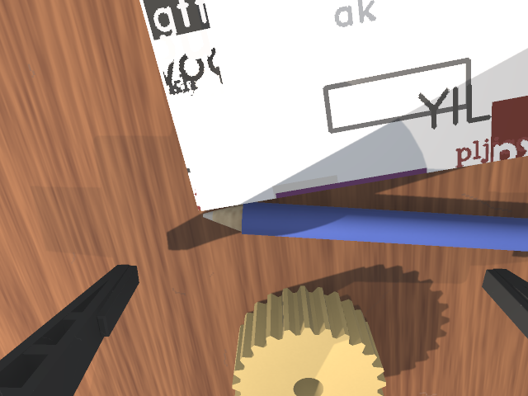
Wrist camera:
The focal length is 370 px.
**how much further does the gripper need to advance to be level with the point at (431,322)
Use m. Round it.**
around 0.01 meters

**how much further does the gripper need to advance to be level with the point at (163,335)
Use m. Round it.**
around 0.01 meters

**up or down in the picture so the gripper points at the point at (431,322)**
down

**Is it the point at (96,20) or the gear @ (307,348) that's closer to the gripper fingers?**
the gear @ (307,348)

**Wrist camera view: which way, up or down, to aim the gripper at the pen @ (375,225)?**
up

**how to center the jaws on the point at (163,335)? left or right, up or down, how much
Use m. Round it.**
left 0.05 meters and down 0.03 meters

